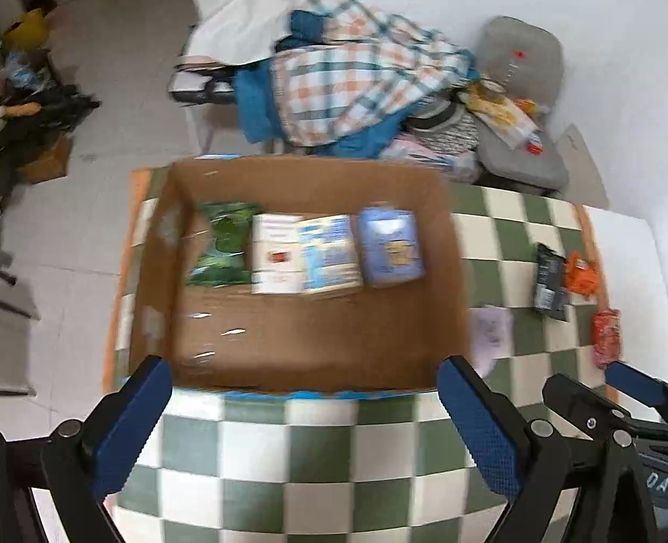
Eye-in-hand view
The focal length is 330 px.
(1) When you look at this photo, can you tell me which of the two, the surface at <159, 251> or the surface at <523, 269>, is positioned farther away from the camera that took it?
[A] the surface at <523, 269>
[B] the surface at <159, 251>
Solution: [A] the surface at <523, 269>
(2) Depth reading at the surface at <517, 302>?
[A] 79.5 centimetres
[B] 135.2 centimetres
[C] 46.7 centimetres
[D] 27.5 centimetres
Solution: [C] 46.7 centimetres
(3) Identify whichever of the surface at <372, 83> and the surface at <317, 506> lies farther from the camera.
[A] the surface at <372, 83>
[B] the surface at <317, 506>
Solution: [A] the surface at <372, 83>
